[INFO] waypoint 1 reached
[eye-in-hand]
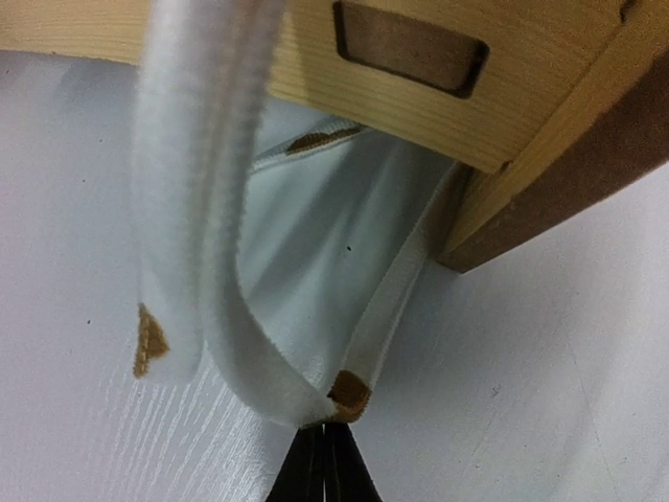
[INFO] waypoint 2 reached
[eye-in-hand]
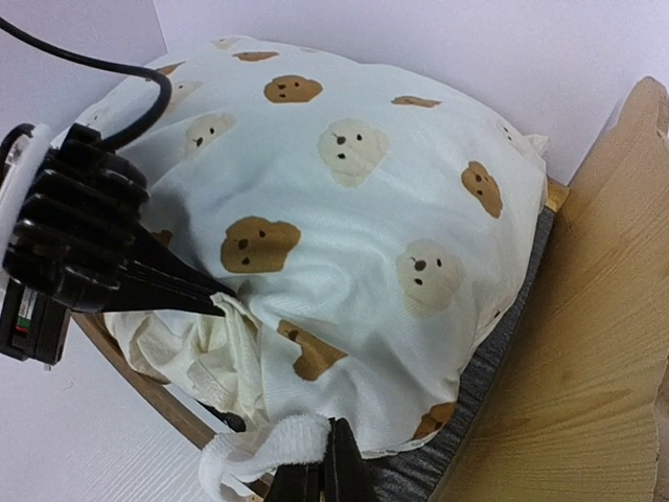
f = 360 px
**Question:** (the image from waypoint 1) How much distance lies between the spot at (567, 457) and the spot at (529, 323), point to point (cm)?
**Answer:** 5 cm

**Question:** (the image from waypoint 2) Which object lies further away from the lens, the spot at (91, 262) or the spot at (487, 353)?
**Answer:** the spot at (487, 353)

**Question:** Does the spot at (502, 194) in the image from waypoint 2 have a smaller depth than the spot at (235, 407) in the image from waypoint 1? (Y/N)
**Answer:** N

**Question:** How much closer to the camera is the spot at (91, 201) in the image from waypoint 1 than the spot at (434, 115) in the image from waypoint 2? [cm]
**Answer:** 8 cm

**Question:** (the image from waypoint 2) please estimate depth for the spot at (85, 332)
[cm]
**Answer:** 24 cm

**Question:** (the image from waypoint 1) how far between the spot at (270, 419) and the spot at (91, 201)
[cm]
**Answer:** 12 cm

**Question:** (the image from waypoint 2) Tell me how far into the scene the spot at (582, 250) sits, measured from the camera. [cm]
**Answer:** 21 cm

